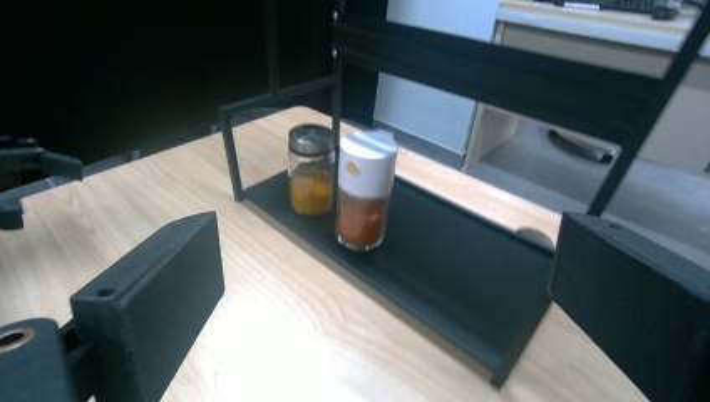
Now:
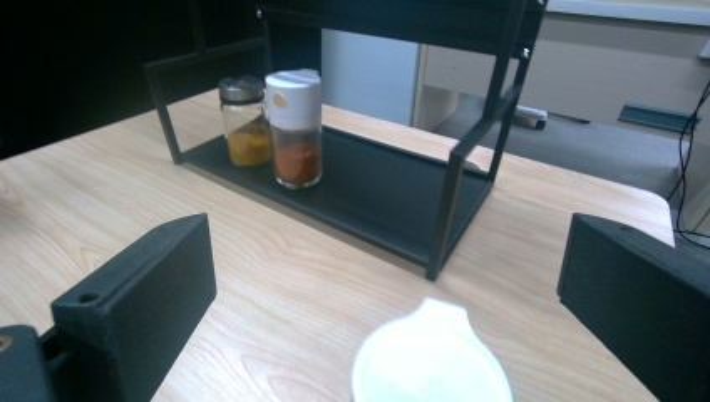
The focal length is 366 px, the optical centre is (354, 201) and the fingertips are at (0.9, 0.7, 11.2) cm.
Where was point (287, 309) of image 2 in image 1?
[339, 399]
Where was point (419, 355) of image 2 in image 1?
out of view
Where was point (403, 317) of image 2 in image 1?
out of view
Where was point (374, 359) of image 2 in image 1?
out of view
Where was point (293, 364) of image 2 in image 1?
out of view
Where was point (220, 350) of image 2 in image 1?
out of view
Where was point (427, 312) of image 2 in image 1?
out of view
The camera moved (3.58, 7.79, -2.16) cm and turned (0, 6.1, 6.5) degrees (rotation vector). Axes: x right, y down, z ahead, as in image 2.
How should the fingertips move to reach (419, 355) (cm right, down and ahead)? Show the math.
In image 1: out of view, so can't triangulate
Depth by eye ≈ 14.2 cm
Right of the camera = (x − centre x) × depth / focal length = (419 − 354) × 14.2 / 366 = 2.5 cm
Down from the camera = (y − centre y) × depth / focal length = (355 − 201) × 14.2 / 366 = 6.0 cm
Offset = (right, down, depth) − fingertips = (2.5, 6.0, 14.2) − (0.9, 0.7, 11.2) = (1.6, 5.3, 3.0) cm
Between the fingers? no
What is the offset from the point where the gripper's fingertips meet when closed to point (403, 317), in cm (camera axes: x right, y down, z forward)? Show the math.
In image 1: out of view, so can't triangulate
Depth by eye ≈ 16.1 cm
Right of the camera = (x − centre x) × depth / focal length = (403 − 354) × 16.1 / 366 = 2.2 cm
Down from the camera = (y − centre y) × depth / focal length = (317 − 201) × 16.1 / 366 = 5.1 cm
Offset = (right, down, depth) − fingertips = (2.2, 5.1, 16.1) − (0.9, 0.7, 11.2) = (1.3, 4.4, 4.9) cm
Between the fingers? no
